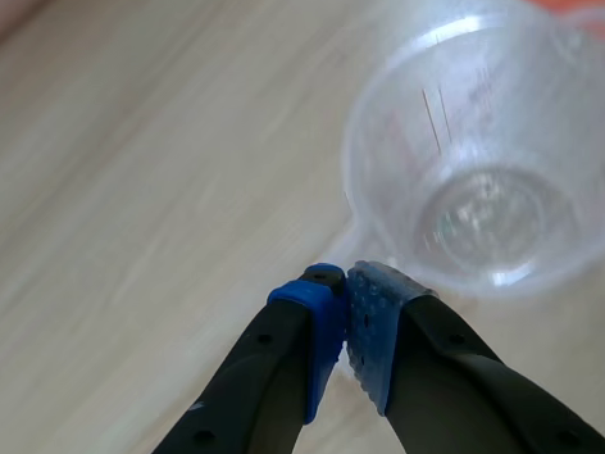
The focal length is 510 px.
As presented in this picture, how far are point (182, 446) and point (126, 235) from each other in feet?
0.901

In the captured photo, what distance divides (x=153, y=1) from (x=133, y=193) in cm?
15.0

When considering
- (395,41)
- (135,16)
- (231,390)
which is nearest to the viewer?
(231,390)

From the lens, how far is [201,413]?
68mm

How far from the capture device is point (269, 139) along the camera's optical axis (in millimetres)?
301

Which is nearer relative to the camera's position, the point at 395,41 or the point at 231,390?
the point at 231,390

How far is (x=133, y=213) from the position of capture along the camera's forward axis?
321 mm

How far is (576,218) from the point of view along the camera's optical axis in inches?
8.81

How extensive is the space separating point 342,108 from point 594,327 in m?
0.169

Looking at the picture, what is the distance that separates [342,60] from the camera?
29.9cm

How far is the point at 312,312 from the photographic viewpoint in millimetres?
99

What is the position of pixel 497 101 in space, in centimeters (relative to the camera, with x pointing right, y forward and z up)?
(7.8, 20.5, 5.0)

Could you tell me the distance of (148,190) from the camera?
0.323m

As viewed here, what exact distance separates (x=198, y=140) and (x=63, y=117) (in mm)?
125

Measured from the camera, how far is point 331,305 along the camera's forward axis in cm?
10.5

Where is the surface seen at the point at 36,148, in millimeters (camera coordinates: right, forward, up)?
(-196, 376, 58)

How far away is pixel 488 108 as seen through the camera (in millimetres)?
209

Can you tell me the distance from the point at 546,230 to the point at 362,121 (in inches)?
4.26

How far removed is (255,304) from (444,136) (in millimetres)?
128

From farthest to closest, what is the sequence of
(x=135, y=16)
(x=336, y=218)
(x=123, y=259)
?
(x=135, y=16) → (x=123, y=259) → (x=336, y=218)

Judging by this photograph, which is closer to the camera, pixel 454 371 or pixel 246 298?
pixel 454 371

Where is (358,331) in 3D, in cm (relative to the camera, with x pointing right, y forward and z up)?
(1.2, 10.8, -2.3)
